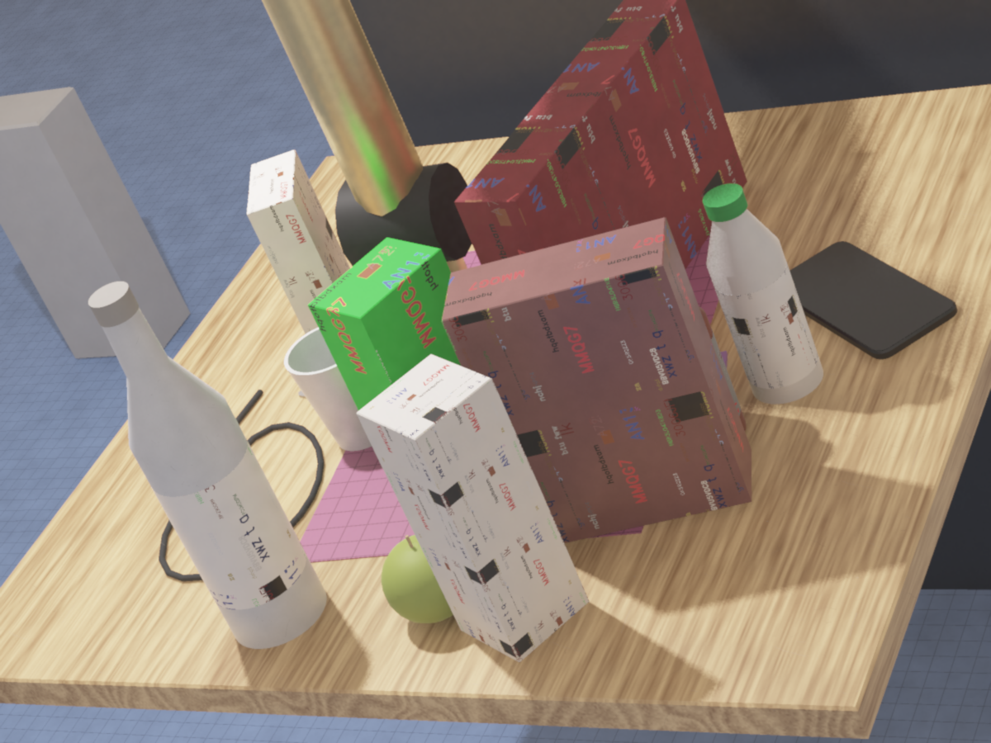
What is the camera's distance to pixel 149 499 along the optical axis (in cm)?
190.3

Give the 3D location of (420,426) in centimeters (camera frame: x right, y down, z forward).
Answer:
(-4.8, 3.6, 146.6)

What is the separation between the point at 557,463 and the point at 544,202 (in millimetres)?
225

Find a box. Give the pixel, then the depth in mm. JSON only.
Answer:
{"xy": [294, 232], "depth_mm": 1875}

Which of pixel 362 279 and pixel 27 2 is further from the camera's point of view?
pixel 27 2

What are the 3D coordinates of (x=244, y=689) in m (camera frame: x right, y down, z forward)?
(-0.183, 0.232, 1.650)

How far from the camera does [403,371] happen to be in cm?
174.1

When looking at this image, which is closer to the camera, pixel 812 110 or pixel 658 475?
pixel 658 475

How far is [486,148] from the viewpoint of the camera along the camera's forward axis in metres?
2.206

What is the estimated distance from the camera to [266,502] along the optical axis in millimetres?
1634

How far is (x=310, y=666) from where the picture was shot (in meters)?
1.641

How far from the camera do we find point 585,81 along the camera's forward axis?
180.9cm

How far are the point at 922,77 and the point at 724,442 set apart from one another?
654 millimetres

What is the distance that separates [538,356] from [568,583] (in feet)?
0.524

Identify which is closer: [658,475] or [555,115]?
[658,475]

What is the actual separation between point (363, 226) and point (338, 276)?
0.324 ft

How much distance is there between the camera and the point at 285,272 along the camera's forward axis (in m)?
1.895

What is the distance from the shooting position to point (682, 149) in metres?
1.884
